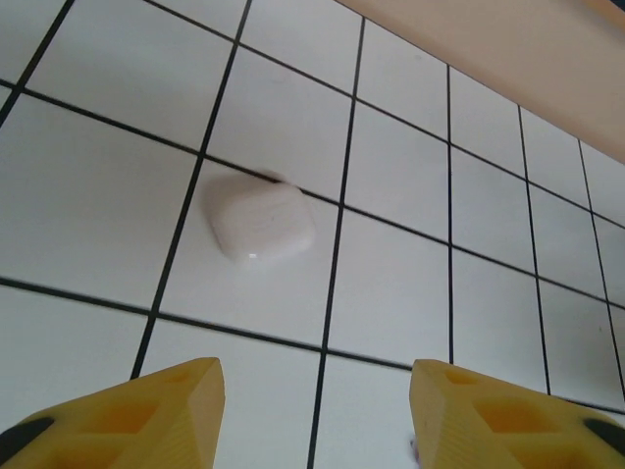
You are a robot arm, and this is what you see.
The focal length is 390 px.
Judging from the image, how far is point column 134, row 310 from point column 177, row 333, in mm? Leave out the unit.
24
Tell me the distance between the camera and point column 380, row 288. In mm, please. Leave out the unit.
266
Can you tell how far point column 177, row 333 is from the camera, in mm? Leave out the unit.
202
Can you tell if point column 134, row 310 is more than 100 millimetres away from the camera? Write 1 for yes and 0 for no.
1
